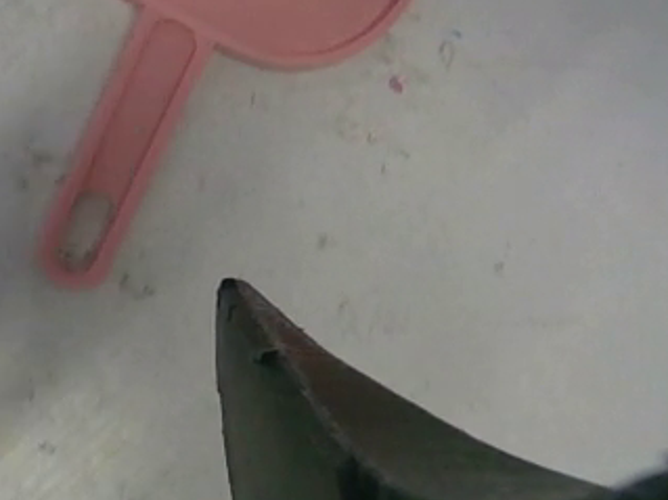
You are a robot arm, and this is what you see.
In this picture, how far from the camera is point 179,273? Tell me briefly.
Point 179,273 appears at a camera distance of 10 inches.
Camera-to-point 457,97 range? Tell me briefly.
The camera is separated from point 457,97 by 12 inches.
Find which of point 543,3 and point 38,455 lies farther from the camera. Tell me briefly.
Of point 543,3 and point 38,455, the more distant from the viewpoint is point 543,3.
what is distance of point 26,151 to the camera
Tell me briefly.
Seen from the camera, point 26,151 lies at a depth of 9 inches.
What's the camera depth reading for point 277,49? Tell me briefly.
Point 277,49 lies at roughly 10 inches from the camera.
